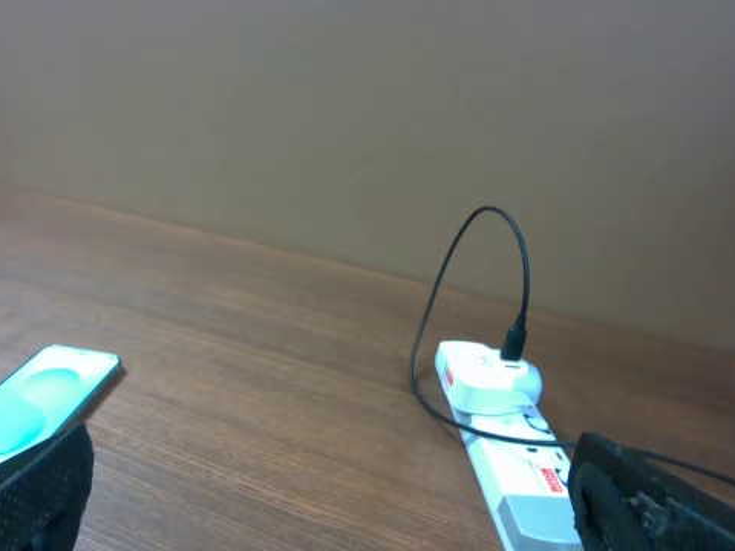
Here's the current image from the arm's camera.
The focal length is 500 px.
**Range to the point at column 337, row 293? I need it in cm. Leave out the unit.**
57.4

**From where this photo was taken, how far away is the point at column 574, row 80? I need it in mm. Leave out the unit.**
522

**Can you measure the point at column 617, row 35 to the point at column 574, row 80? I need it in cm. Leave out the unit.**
5.2

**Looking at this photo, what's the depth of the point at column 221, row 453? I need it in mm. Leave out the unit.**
331

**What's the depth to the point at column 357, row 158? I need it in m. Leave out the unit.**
0.602

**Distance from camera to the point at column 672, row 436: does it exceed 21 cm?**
Yes

